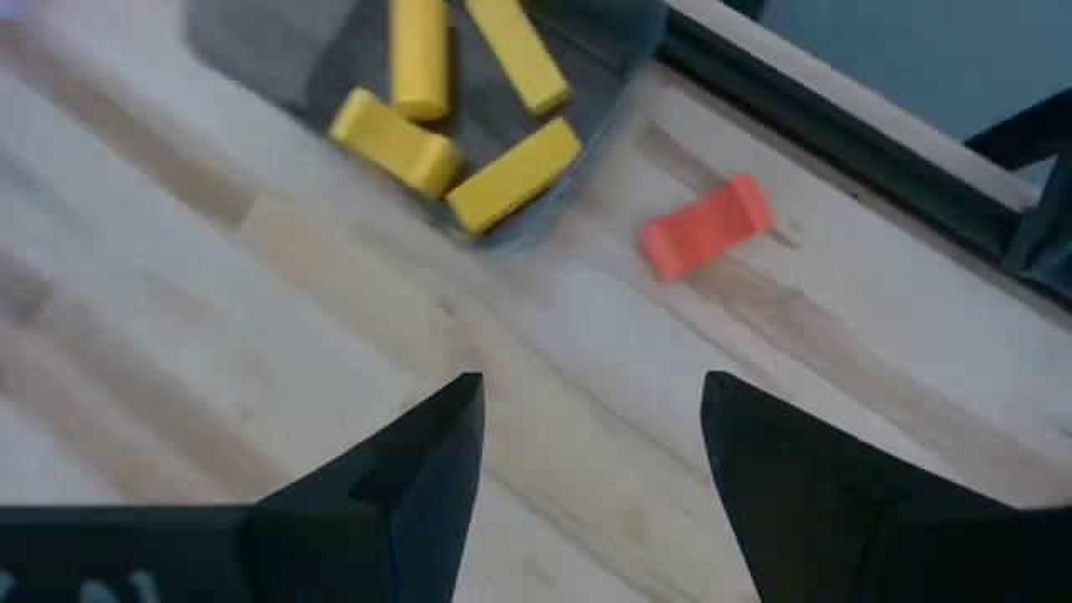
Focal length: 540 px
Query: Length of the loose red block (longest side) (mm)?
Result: 63 millimeters.
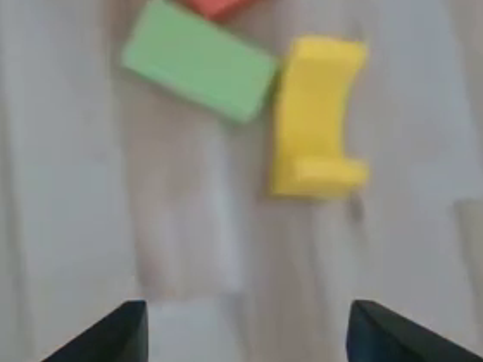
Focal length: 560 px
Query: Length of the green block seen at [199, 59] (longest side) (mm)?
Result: 61 millimeters.
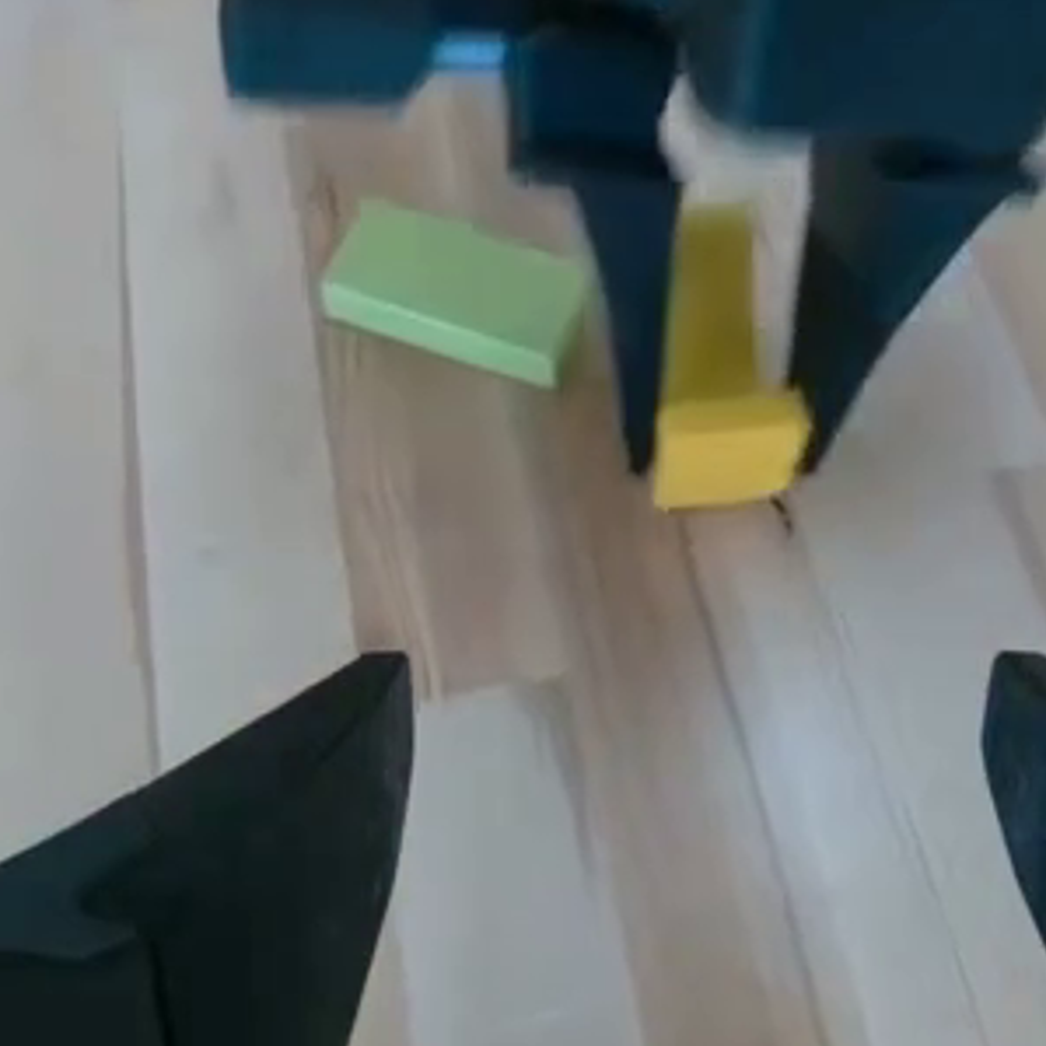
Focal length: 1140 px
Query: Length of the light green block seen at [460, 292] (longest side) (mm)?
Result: 63 millimeters.
